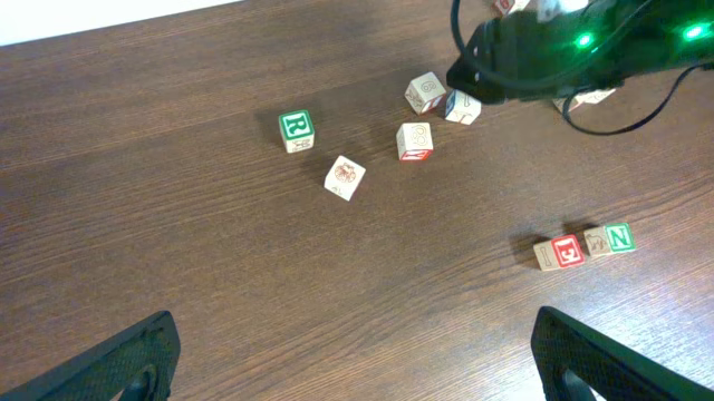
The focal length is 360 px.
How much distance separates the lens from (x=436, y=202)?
397mm

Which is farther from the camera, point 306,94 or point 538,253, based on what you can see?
point 306,94

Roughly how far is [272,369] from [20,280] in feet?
0.78

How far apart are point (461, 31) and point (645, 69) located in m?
0.28

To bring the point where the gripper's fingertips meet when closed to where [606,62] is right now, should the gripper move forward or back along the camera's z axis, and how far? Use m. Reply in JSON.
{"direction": "forward", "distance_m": 0.152}

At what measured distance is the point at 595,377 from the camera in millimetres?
72

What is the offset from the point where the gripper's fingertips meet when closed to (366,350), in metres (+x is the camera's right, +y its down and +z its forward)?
(0.009, 0.108, 0.247)

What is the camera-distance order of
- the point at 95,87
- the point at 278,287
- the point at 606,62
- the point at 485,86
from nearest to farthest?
the point at 606,62 < the point at 485,86 < the point at 278,287 < the point at 95,87

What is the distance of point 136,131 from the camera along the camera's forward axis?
0.37 m

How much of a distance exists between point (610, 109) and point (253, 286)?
1.610 ft

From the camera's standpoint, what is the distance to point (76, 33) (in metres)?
0.39

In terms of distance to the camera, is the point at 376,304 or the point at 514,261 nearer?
the point at 376,304

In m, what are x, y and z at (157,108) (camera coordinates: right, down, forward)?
(-0.214, -0.099, 0.383)

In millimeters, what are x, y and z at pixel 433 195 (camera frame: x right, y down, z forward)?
(83, -6, 399)

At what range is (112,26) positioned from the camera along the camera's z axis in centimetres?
40.3

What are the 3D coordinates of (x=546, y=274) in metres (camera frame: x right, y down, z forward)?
(0.203, 0.080, 0.390)

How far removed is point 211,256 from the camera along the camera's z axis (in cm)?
34.8

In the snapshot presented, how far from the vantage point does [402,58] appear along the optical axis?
0.45 m

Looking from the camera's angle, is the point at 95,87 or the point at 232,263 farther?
the point at 95,87

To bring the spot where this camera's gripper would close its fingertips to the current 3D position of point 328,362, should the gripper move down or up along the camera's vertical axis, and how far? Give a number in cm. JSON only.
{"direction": "down", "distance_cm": 11.6}

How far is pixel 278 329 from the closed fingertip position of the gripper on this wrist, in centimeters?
26.7

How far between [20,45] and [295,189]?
1.084ft

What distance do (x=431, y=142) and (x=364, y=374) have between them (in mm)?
240

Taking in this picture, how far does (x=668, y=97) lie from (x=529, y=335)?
38.5cm

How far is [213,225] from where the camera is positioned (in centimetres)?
35.7

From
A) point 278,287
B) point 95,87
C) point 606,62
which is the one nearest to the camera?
point 606,62

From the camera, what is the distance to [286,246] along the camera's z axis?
1.182 ft
